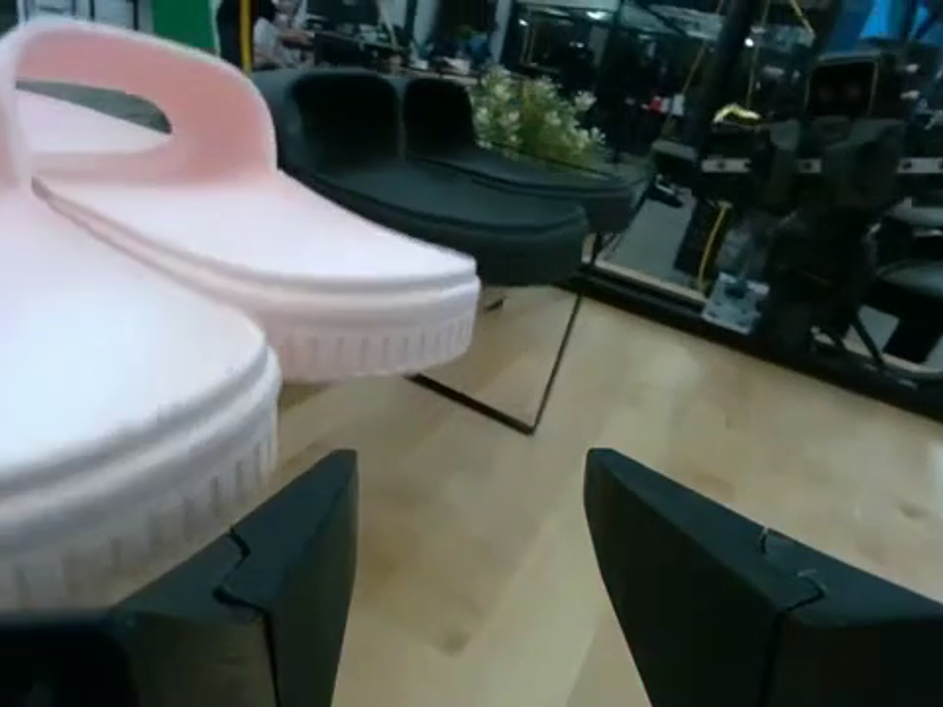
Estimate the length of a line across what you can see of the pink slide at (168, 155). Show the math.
True size ~ 15.3 cm
Endpoints: (6, 36), (446, 359)
Size in pixels = sqrt((446 - 6)**2 + (359 - 36)**2) = 546 px
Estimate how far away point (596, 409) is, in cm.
50.5
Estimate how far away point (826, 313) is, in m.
0.651
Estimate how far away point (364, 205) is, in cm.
24.9
